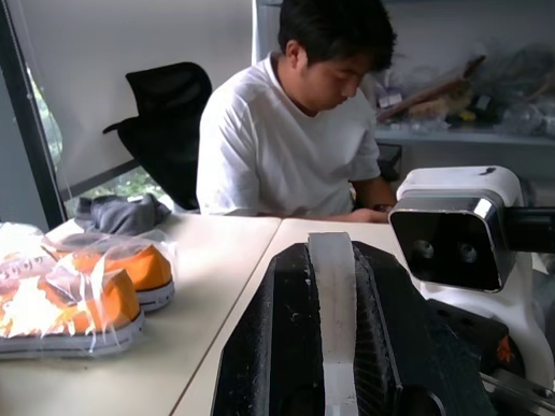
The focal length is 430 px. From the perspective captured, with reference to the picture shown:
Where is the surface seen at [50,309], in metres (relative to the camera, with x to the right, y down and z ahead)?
(-0.234, 0.105, 0.435)

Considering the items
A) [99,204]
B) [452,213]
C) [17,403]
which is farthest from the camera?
[99,204]

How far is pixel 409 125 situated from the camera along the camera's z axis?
1.517 meters

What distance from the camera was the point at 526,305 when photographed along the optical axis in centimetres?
17.5

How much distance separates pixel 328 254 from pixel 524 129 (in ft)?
5.148

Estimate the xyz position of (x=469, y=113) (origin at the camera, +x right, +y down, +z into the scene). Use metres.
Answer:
(0.697, -0.344, 1.552)

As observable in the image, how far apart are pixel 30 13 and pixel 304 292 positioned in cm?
116.5

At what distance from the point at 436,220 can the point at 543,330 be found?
9.0cm

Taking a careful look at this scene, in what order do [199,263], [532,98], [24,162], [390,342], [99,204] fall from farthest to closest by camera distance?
[532,98]
[24,162]
[99,204]
[199,263]
[390,342]

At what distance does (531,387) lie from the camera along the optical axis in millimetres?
144

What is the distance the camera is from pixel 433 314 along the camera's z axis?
70 millimetres

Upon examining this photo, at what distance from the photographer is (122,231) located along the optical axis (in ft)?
2.057

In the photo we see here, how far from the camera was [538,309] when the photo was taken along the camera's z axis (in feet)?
0.653

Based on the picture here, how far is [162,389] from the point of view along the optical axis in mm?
382

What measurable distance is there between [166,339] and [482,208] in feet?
1.243

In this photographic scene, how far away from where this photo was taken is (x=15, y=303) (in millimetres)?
445

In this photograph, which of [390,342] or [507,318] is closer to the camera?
[390,342]

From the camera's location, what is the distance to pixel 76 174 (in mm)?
1113

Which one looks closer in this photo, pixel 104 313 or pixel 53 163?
pixel 104 313

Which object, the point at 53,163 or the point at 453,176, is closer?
the point at 453,176

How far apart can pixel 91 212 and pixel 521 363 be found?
2.192 feet

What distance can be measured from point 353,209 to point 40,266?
837 mm

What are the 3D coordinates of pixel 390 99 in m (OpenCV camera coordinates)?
(0.434, -0.416, 1.651)
